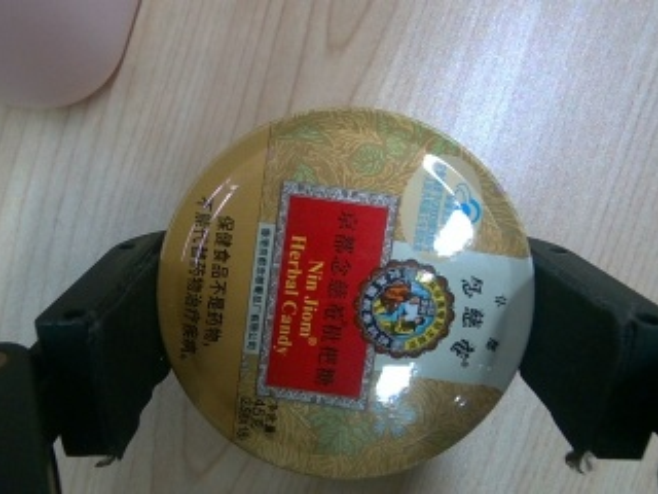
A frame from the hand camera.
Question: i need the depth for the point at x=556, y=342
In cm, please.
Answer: Approximately 8.2 cm.

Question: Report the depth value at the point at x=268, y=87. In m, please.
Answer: Approximately 0.114 m.

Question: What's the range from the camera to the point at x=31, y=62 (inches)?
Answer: Approximately 3.4 in.

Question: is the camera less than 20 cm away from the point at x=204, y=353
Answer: Yes.

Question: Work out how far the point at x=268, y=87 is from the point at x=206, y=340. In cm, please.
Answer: Approximately 6.7 cm.

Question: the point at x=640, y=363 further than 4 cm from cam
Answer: Yes.

